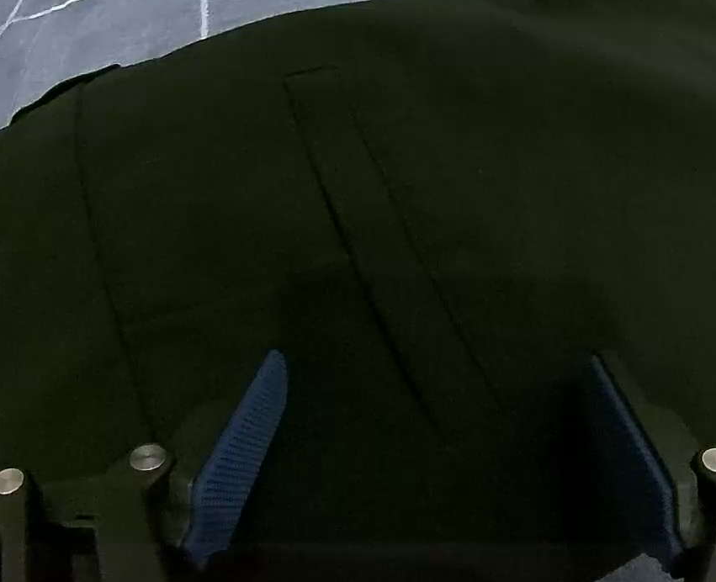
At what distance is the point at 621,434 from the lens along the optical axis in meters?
0.087

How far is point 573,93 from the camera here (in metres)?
0.145

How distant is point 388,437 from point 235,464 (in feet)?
0.119

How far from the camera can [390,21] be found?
15.2cm

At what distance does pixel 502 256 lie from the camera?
0.125 meters

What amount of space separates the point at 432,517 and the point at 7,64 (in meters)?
0.264

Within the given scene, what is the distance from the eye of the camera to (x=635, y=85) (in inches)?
5.91

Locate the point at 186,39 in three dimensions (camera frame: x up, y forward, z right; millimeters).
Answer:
(106, 199, -79)

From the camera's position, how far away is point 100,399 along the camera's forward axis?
0.109 metres

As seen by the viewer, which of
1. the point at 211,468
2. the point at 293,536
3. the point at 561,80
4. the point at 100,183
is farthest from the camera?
the point at 561,80

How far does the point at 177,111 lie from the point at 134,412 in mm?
82

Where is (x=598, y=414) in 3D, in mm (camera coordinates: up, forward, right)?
(-28, 101, 51)

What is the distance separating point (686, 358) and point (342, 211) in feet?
0.321

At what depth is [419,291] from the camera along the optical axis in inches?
4.79

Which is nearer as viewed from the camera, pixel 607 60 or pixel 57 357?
pixel 57 357

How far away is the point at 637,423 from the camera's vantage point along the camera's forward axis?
8.2 cm

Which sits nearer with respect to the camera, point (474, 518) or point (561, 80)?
point (474, 518)
